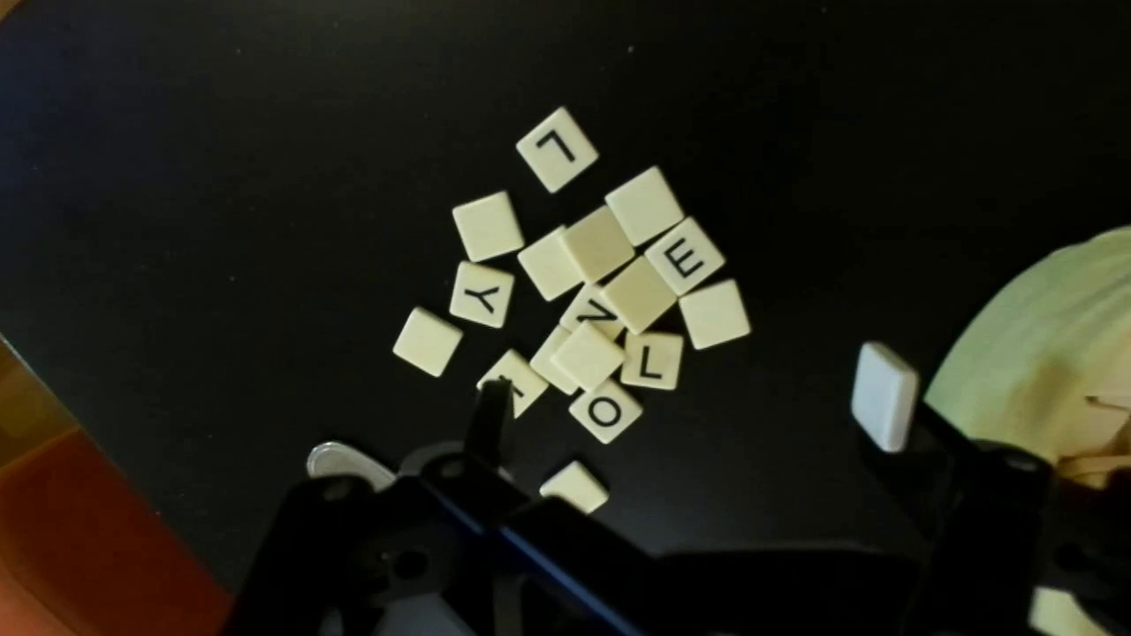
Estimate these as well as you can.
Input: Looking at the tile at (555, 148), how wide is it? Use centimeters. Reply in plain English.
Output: The real width of the tile at (555, 148) is roughly 1.9 cm.
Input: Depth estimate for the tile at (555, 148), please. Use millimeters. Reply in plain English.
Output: The tile at (555, 148) sits 199 mm from the camera.
